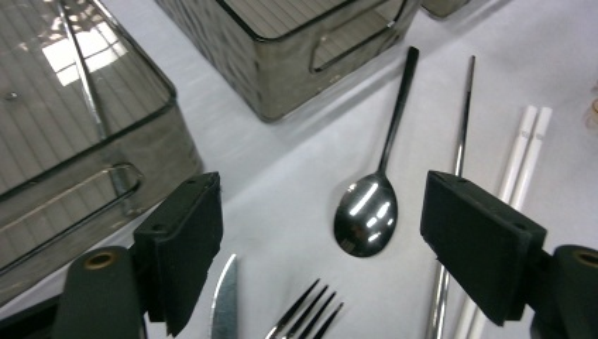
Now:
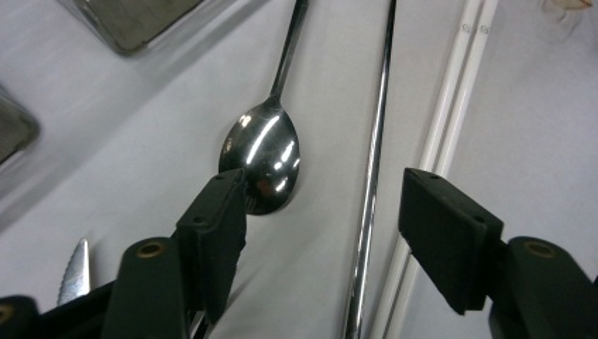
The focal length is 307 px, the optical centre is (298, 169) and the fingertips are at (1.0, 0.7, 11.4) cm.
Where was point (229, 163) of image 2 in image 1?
[339, 214]
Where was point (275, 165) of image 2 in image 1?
[371, 220]
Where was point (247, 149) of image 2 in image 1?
[353, 204]
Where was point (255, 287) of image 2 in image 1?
[355, 314]
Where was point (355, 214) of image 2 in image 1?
[434, 268]
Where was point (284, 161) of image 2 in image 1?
[379, 218]
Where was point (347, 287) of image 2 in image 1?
[427, 326]
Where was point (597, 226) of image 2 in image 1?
out of view
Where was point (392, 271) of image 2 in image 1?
[463, 321]
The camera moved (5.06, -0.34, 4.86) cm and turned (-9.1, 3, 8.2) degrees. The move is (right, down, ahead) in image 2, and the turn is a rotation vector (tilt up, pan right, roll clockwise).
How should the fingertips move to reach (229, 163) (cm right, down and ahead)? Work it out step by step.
In image 1: (339, 214)
Lens distortion: small
With the camera's turn undone = (339, 214) rotated by (9.1, -3, -8.2) degrees = (325, 160)
Parallax in x = 325 − 229 = 96 px
Pixels from centre = 325 − 298 = 27 px
Depth = (focal length × move right − pixels from centre × move ahead) ÷ parallax = (307 × 5.06 − 27 × 4.86) ÷ 96 = (1553.42 − 131.22) ÷ 96 = 1422.2 ÷ 96 = 14.8 cm
Right of the camera = (x − centre x) × depth ÷ focal length = (229 − 298) × 14.8 ÷ 307 = -3.3 cm
Down from the camera = (y − centre y) × depth ÷ focal length = (163 − 169) × 14.8 ÷ 307 = -0.3 cm
Offset = (right, down, depth) − fingertips = (-3.3, -0.3, 14.8) − (1.0, 0.7, 11.4) = (-4.3, -1.0, 3.4) cm
Would closing now pinch that exact spot? no
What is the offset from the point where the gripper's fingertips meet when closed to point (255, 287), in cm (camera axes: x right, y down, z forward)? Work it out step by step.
In image 1: (355, 314)
Lens distortion: small
With the camera's turn undone = (355, 314) rotated by (9.1, -3, -8.2) degrees = (351, 250)
Parallax in x = 351 − 255 = 96 px
Pixels from centre = 351 − 298 = 53 px
Depth = (focal length × move right − pixels from centre × move ahead) ÷ parallax = (307 × 5.06 − 53 × 4.86) ÷ 96 = (1553.42 − 257.58) ÷ 96 = 1295.84 ÷ 96 = 13.5 cm
Right of the camera = (x − centre x) × depth ÷ focal length = (255 − 298) × 13.5 ÷ 307 = -1.9 cm
Down from the camera = (y − centre y) × depth ÷ focal length = (287 − 169) × 13.5 ÷ 307 = 5.2 cm
Offset = (right, down, depth) − fingertips = (-1.9, 5.2, 13.5) − (1.0, 0.7, 11.4) = (-2.9, 4.5, 2.1) cm
Would closing now pinch that exact spot? no
